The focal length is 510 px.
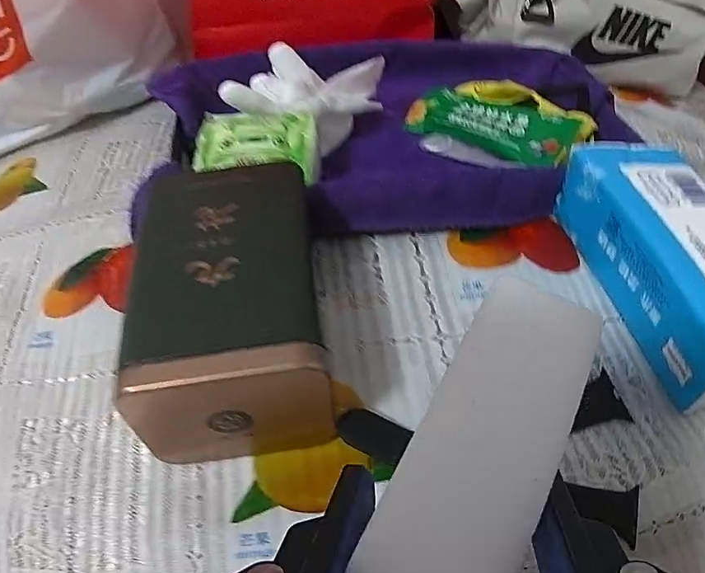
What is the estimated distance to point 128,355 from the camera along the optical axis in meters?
0.169

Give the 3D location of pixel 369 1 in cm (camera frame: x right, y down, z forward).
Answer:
(0.4, -25.9, 40.8)

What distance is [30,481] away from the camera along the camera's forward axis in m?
0.193

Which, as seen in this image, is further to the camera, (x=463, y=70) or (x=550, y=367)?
(x=463, y=70)

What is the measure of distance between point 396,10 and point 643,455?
1.355ft

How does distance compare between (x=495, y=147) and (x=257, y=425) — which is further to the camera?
(x=495, y=147)

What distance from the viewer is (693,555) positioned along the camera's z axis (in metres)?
0.164

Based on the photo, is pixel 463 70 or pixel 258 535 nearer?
pixel 258 535

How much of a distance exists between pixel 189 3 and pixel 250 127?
0.701 ft

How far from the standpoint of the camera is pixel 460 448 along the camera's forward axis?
0.099m

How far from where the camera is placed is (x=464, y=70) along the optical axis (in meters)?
0.431

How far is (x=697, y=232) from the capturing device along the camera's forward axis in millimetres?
222

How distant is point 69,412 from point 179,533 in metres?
0.088

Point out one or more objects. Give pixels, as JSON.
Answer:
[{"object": "white plastic bag", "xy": [14, 2]}]

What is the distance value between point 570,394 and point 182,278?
14.7 centimetres

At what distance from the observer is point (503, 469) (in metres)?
0.095

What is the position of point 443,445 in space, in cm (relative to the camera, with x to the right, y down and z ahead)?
(1.8, 3.3, 10.0)

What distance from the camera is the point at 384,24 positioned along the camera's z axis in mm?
427
